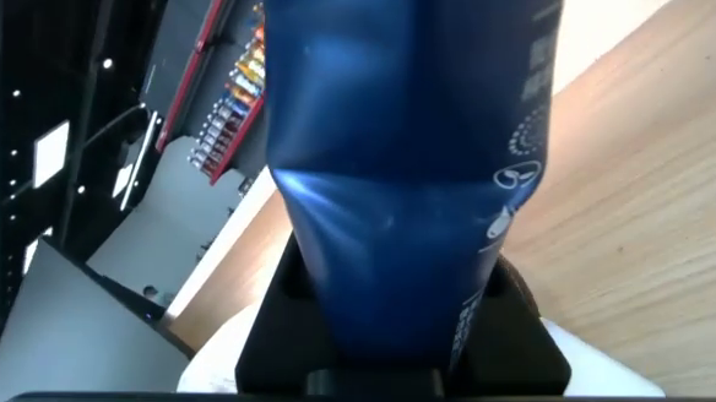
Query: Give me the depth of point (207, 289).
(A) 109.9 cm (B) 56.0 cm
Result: (B) 56.0 cm
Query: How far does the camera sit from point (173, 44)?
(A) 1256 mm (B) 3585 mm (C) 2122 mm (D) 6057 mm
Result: (C) 2122 mm
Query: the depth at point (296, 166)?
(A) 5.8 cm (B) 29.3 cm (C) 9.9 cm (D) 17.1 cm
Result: (A) 5.8 cm
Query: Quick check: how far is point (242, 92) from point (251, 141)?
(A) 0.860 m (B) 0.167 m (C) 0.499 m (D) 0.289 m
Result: (D) 0.289 m
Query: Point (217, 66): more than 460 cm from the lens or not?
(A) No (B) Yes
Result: (A) No
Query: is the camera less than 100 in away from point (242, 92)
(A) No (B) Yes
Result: (B) Yes
